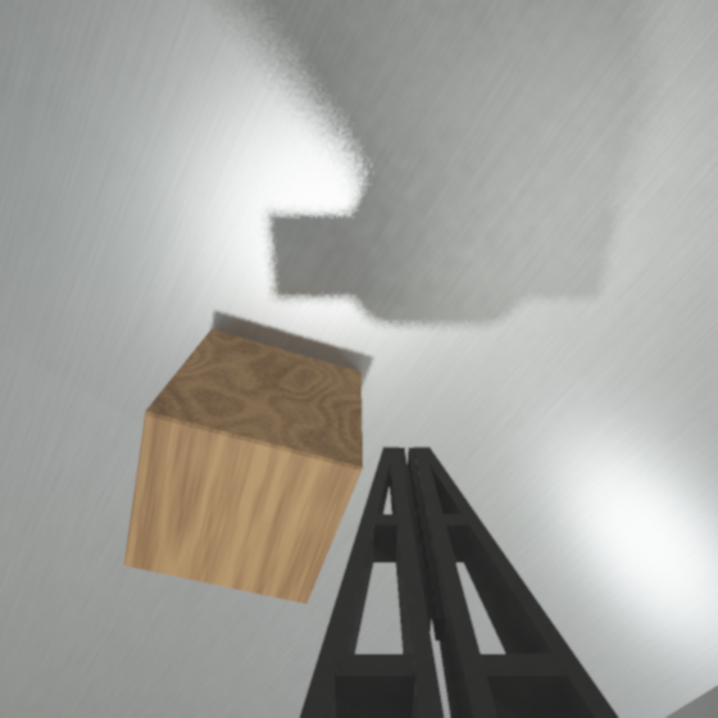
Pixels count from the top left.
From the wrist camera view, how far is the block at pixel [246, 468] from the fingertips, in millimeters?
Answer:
Approximately 44 millimeters.
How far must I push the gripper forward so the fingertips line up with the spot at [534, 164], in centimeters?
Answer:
Around 6.9 centimeters forward.
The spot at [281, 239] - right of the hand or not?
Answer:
No
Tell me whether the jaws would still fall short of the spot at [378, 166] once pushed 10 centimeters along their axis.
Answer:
No
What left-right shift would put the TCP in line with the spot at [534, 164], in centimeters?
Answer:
4.2 centimeters right, approximately.
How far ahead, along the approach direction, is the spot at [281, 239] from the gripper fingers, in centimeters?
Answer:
6.9 centimeters in the pointing direction.
